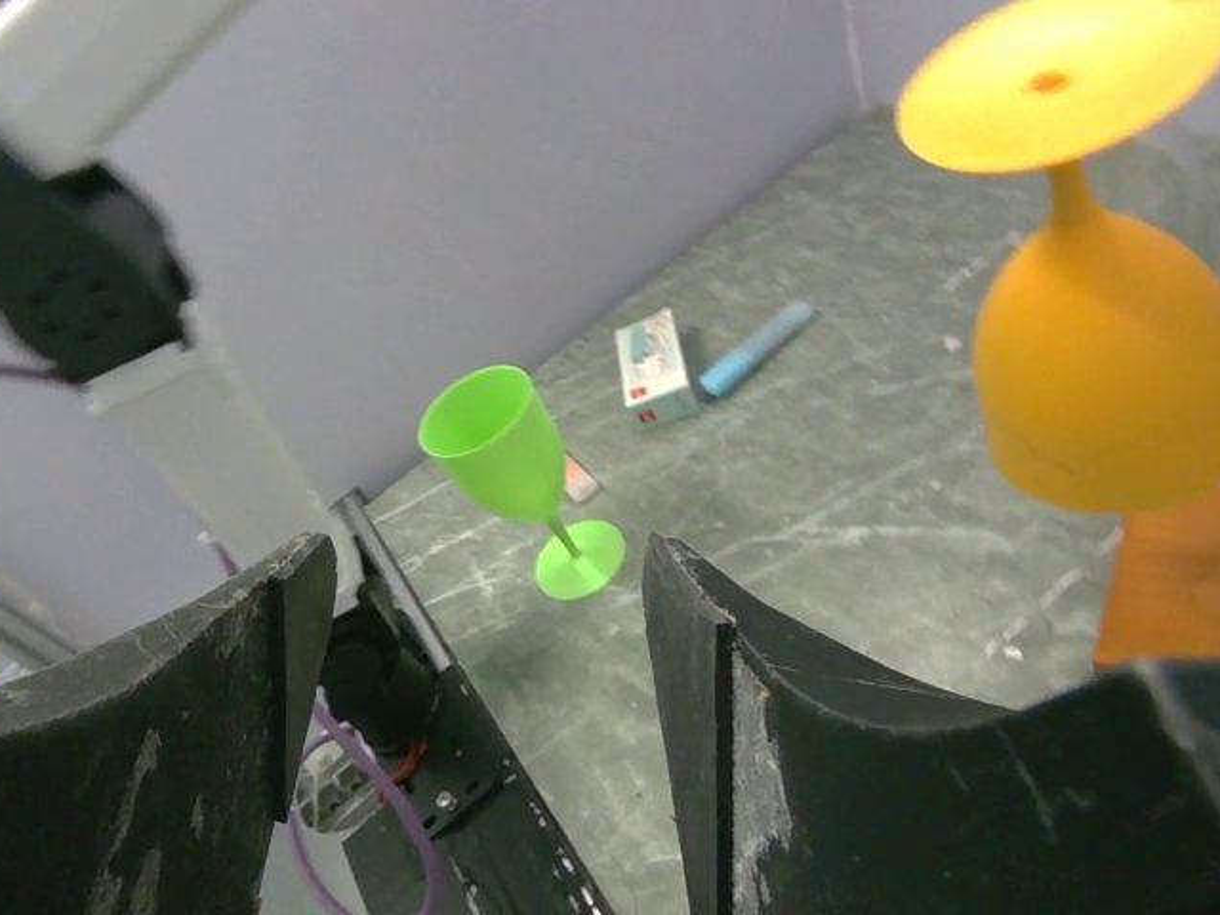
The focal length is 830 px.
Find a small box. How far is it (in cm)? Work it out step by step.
Location: (658, 395)
Edge pixels: (622, 379), (682, 361)
Size in the image = √((682 - 622)² + (379 - 361)²) = 63 px
Real size ≈ 5.3 cm
Distance from the camera = focal length × real size / size in the image = 830 × 5.3 / 63 = 69.8 cm
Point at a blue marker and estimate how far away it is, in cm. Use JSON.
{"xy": [732, 370], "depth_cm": 68.3}
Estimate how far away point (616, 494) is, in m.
0.669
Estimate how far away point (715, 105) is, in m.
0.843
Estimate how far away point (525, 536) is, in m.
0.687
